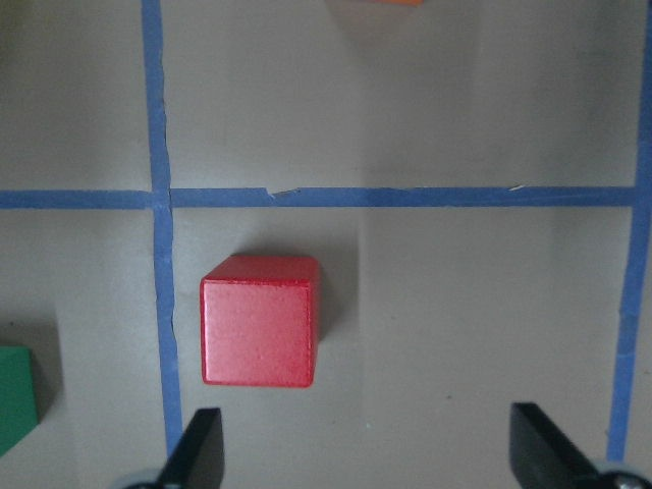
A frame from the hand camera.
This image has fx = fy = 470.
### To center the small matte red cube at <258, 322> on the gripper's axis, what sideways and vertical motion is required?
left by 0.039 meters; up by 0.024 meters

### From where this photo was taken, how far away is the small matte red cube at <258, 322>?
0.185 meters

